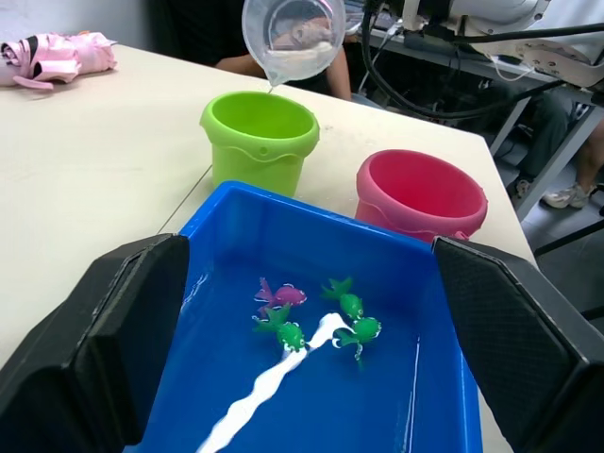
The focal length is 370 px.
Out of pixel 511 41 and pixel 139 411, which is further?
pixel 511 41

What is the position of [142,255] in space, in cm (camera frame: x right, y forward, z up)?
(-3.2, 7.4, -0.6)

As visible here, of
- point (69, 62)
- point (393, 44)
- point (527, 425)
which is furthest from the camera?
point (393, 44)

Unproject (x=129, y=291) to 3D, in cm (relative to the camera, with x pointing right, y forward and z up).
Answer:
(-3.0, 6.5, -1.1)

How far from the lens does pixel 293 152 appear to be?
33.0cm

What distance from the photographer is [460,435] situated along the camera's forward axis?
0.161m

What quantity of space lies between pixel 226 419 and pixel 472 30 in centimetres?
33.3

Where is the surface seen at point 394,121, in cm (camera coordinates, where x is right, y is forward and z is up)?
(16.6, 64.1, 18.2)

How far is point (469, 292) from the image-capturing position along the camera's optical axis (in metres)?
0.082

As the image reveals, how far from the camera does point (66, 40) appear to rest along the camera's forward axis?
1.831 feet

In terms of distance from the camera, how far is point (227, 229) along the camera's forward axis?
286 mm

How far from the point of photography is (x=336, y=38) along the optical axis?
1.134ft

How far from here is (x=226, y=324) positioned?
0.257 m

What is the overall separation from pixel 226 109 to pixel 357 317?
0.243 meters

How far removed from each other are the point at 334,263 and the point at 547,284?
217 millimetres

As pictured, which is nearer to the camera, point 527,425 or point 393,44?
point 527,425

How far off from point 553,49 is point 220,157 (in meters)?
0.285

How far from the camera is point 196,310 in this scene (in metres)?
0.262

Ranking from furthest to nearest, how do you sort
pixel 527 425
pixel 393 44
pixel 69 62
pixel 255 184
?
pixel 393 44, pixel 69 62, pixel 255 184, pixel 527 425

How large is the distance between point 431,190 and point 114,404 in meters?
0.342

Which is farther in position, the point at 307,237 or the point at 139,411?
the point at 307,237

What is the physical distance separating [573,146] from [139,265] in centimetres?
136.6

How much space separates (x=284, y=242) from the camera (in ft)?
0.937
